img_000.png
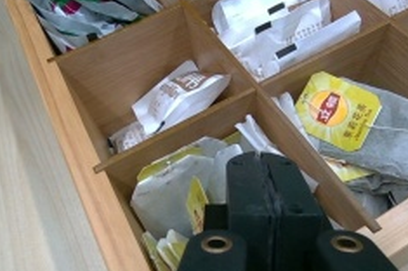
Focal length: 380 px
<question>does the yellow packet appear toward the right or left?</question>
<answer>right</answer>
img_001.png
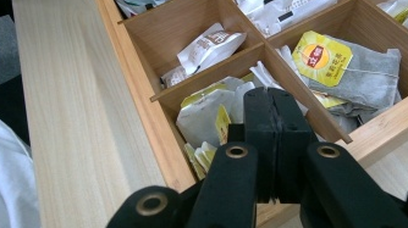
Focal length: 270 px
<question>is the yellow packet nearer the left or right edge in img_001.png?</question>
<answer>right</answer>
